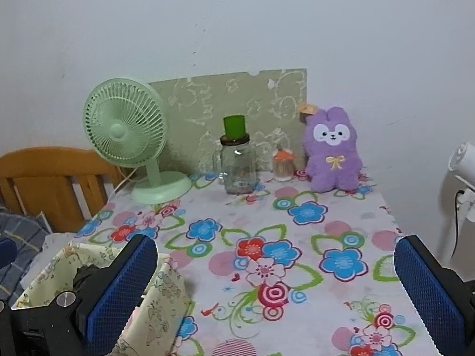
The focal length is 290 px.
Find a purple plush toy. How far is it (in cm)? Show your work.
Position in the image: (330, 137)
Edge pixels: (307, 155), (355, 146)
Span in the image = √((355 - 307)² + (155 - 146)²) = 49 px
Real span ≈ 12.3 cm
Depth = focal length × real span / span in the image = 290 × 12.3 / 49 = 72.8 cm
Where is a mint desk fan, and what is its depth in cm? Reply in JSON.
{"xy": [125, 123], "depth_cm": 56.6}
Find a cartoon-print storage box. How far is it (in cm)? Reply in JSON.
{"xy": [138, 354], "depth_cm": 22.3}
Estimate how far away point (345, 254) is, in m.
0.468
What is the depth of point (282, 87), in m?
0.760
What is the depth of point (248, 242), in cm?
52.5
